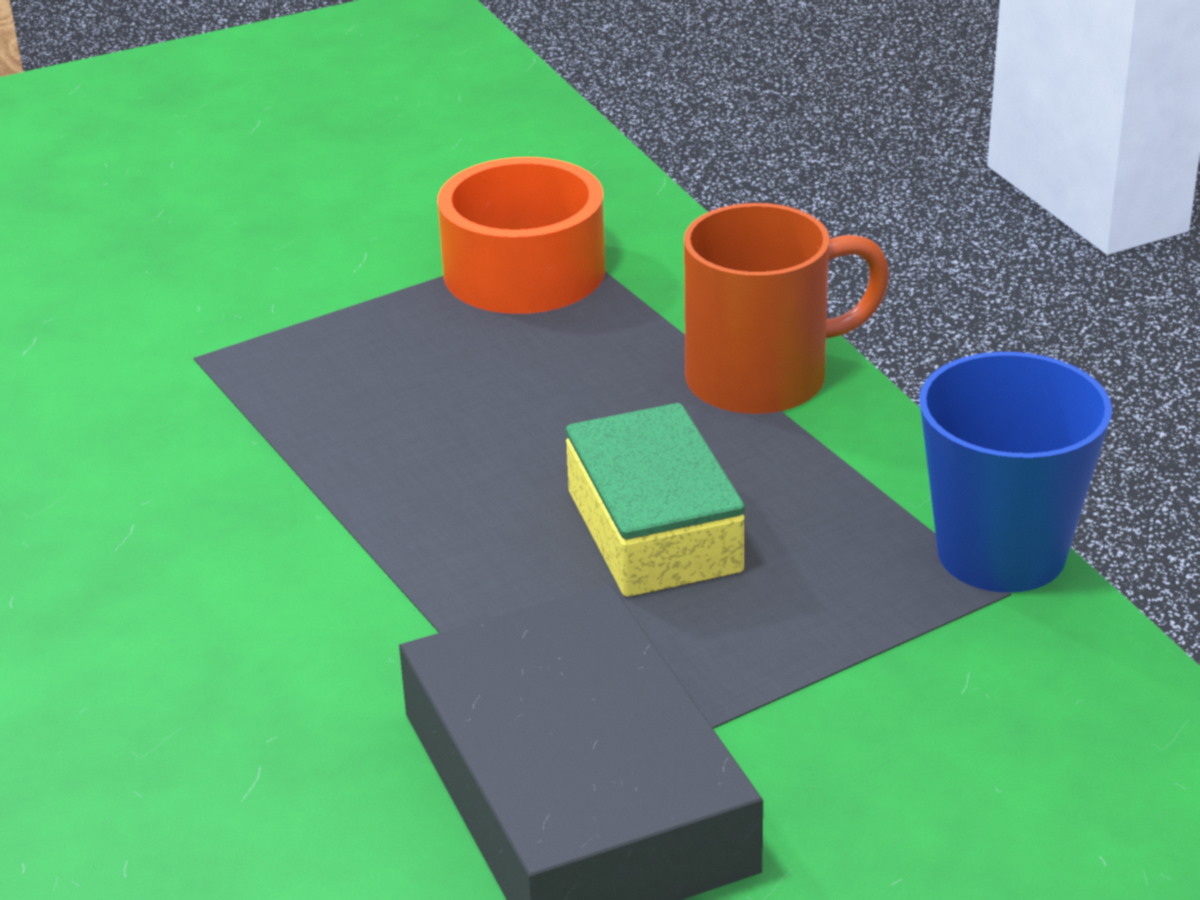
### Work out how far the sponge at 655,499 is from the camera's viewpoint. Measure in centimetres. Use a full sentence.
The sponge at 655,499 has a depth from the camera of 104 centimeters.

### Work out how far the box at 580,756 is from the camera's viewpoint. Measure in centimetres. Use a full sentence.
The box at 580,756 has a depth from the camera of 90 centimeters.

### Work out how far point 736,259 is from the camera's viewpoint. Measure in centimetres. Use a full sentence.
Point 736,259 has a depth from the camera of 119 centimeters.

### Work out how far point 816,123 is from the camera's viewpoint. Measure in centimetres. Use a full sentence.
Point 816,123 has a depth from the camera of 289 centimeters.

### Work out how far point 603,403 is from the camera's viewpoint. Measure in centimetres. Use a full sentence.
Point 603,403 has a depth from the camera of 117 centimeters.

